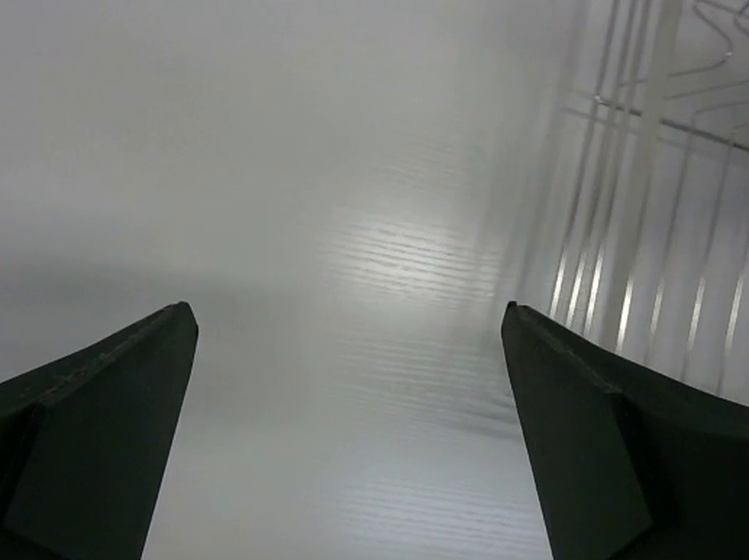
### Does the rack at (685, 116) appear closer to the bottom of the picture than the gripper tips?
No.

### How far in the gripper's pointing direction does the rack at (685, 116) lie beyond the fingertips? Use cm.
23.7 centimetres.

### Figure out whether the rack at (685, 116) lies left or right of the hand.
Right.

